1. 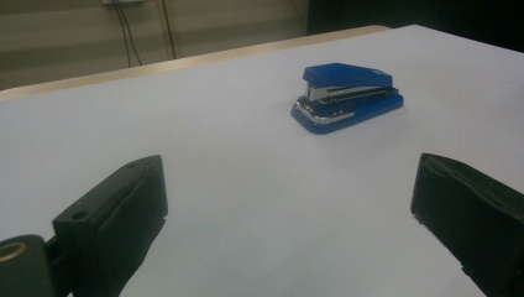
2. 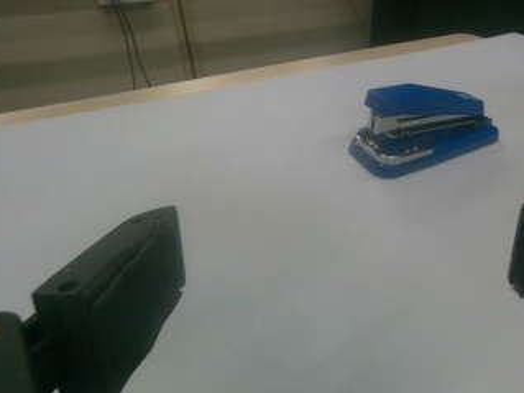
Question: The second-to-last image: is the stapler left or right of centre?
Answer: Right

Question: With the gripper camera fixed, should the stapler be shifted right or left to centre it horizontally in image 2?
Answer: Left

